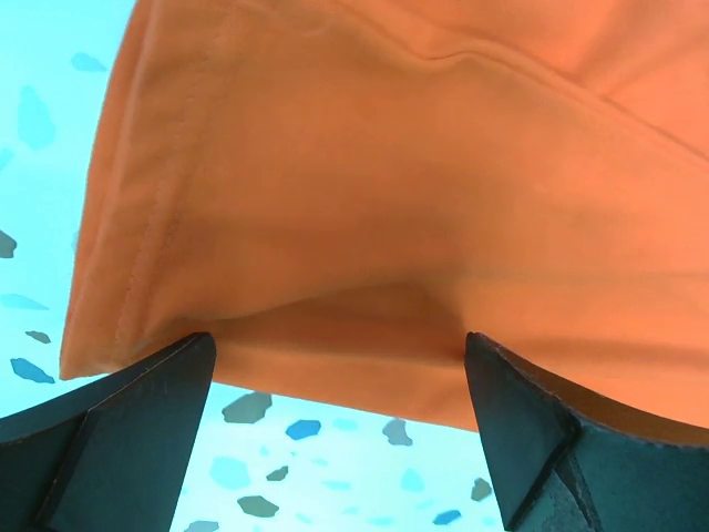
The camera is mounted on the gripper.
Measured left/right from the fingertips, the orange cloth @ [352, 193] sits 0.2 inches to the right.
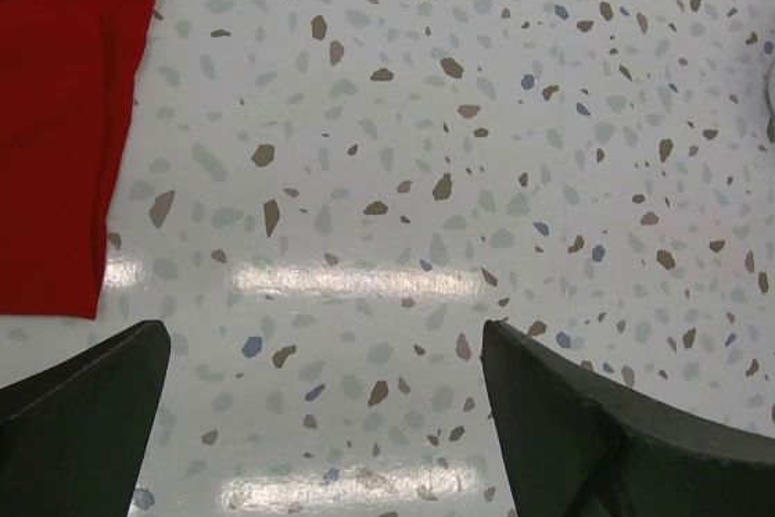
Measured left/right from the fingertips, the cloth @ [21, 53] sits 7.5 inches to the left.
